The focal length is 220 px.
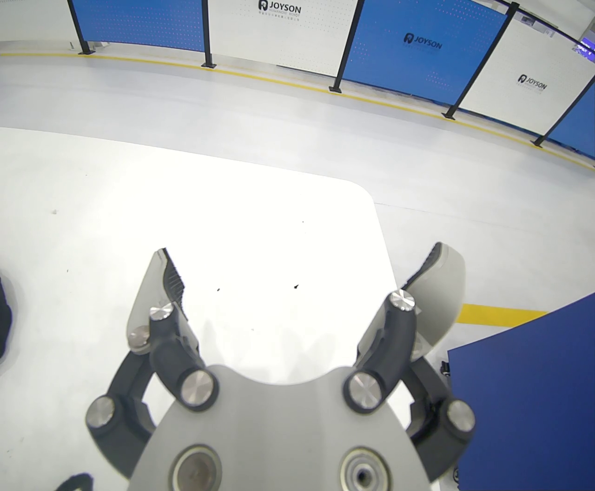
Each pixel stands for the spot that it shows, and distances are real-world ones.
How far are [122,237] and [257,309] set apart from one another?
0.647 feet

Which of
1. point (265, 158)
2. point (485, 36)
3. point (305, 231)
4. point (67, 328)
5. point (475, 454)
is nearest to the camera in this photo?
point (67, 328)

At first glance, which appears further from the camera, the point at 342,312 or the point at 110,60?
the point at 110,60

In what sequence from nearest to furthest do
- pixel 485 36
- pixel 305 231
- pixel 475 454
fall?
1. pixel 305 231
2. pixel 475 454
3. pixel 485 36

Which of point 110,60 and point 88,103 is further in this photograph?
point 110,60

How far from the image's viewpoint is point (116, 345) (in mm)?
205

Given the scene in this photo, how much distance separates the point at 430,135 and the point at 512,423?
238.3 cm

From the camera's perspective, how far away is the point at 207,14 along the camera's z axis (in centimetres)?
196.3

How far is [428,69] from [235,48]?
6.687 ft

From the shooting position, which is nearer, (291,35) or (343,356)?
(343,356)

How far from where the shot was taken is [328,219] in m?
0.36

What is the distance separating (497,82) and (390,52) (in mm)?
1320

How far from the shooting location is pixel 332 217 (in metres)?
0.36

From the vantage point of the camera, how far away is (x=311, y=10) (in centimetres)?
190.3

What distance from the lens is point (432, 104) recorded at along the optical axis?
2.52 m

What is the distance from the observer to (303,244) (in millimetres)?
318

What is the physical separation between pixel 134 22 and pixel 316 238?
3171 mm

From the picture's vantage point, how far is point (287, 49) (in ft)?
7.06

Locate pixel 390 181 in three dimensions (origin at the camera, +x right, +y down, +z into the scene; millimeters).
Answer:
(714, -396, 1546)

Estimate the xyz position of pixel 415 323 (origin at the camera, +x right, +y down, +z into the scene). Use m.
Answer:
(0.047, 0.032, 0.080)

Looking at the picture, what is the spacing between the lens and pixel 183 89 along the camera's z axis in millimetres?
1909

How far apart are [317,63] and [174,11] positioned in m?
1.46

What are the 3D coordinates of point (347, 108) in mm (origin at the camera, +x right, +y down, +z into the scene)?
(577, -1293, 2168)
